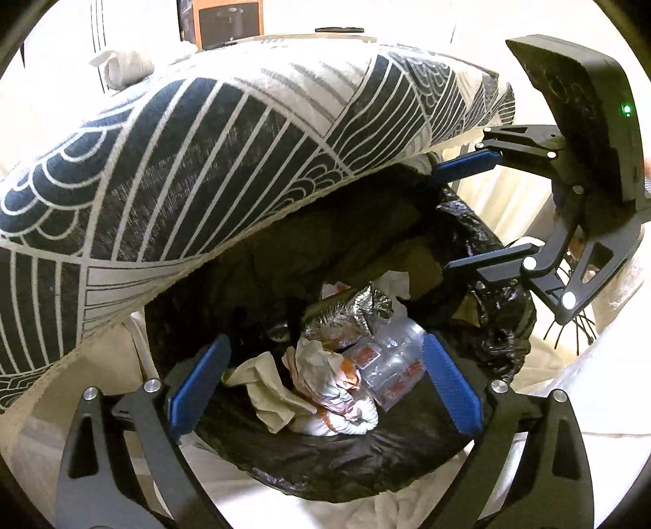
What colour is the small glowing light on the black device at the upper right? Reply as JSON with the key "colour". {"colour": "green"}
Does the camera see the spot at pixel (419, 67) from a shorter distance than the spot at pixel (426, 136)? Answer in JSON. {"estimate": true}
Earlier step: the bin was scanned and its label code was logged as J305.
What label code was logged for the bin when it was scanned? J305
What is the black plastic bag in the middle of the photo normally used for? Holding trash
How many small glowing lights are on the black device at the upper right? One
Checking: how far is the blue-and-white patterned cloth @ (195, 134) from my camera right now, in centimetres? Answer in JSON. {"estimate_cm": 6.1}
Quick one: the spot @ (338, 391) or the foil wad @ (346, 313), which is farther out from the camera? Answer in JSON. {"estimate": "foil wad"}
